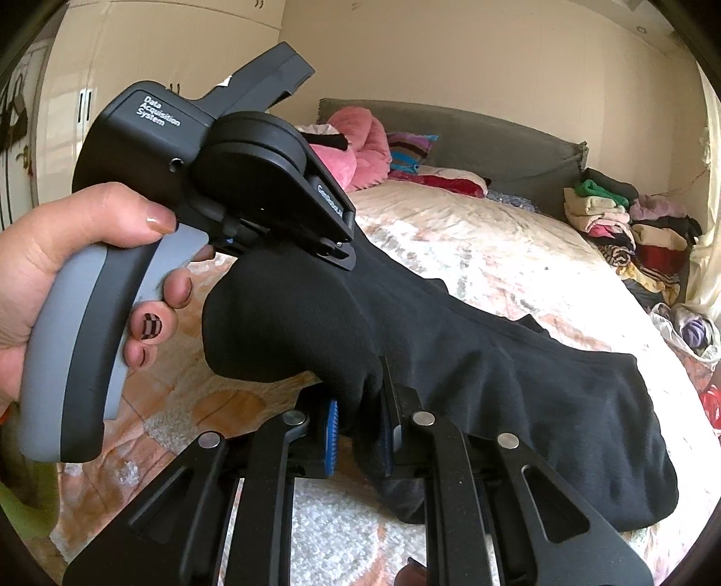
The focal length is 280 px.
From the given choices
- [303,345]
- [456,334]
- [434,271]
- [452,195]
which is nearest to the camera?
[303,345]

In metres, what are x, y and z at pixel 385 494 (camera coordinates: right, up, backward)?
(0.013, -0.099, -0.112)

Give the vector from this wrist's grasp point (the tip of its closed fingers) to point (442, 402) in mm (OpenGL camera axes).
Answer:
(56, -36, -43)

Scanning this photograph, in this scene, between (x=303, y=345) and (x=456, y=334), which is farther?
(x=456, y=334)

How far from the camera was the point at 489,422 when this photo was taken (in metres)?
0.159

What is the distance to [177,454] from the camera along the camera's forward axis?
4.87 inches

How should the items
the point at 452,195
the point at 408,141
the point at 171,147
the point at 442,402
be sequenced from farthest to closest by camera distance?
the point at 408,141
the point at 452,195
the point at 442,402
the point at 171,147

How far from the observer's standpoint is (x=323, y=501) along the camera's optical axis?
12.4 cm

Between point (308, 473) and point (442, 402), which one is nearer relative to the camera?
point (308, 473)

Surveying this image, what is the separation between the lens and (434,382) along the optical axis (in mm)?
189

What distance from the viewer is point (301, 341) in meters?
0.097

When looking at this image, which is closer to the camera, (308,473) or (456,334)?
(308,473)

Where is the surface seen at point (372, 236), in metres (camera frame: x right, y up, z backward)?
(0.027, 0.113, -0.523)

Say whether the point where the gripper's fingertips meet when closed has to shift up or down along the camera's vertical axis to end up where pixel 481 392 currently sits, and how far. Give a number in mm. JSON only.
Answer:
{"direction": "down", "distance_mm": 35}

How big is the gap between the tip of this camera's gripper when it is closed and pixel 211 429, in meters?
0.114

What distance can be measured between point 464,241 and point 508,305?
0.292 metres

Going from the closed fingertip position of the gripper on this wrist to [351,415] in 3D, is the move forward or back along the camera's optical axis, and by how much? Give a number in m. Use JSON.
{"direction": "back", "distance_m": 0.033}

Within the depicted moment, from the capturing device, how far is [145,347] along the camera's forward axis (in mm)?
79

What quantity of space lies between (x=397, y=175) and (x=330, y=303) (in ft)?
5.514

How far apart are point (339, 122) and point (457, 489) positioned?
196.6 centimetres

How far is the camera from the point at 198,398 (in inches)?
6.65

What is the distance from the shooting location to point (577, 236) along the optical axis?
1.031 meters

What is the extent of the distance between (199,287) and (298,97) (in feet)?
8.699

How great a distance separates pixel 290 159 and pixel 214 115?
0.123 feet

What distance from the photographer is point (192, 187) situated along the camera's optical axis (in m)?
0.084

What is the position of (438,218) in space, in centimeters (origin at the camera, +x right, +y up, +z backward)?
(24.1, 23.5, -79.1)

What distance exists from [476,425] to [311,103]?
274.8 cm
